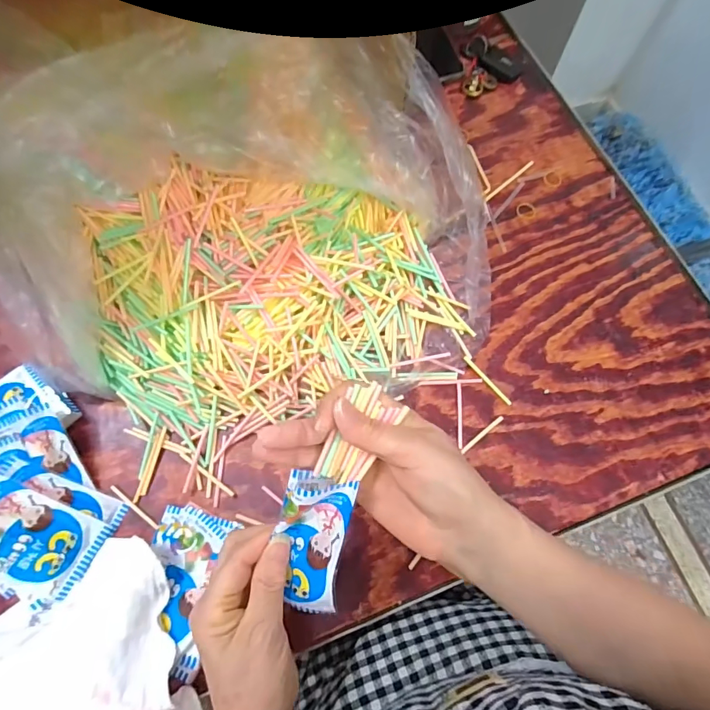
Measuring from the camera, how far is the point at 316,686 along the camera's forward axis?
0.397m

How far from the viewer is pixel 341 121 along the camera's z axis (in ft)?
1.398

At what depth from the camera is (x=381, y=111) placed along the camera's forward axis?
409 mm

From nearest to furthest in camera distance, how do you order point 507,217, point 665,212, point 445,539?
1. point 445,539
2. point 507,217
3. point 665,212

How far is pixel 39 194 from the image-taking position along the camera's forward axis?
361mm

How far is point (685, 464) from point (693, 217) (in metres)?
0.919

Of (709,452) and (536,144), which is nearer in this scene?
(709,452)

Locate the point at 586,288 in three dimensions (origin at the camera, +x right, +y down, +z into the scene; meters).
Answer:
(0.244, -0.071, 0.467)

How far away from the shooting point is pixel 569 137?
53.4 centimetres

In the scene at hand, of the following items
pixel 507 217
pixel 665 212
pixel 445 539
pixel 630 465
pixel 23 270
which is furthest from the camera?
pixel 665 212

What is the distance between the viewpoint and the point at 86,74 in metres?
0.359

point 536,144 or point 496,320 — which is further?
point 536,144

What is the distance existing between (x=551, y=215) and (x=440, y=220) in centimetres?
13.7

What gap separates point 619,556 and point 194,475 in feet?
3.135

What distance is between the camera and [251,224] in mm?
417

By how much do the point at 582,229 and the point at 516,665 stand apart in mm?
422

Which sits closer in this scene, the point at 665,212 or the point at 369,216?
the point at 369,216

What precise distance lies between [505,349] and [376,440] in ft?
0.740

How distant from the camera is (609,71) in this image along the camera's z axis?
117.6cm

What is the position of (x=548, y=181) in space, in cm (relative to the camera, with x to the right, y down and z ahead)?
(22.2, -20.0, 51.0)

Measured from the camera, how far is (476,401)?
0.425 m

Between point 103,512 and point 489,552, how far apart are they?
1.058ft

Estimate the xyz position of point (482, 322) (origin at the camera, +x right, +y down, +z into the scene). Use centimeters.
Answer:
(12.6, -3.2, 43.7)
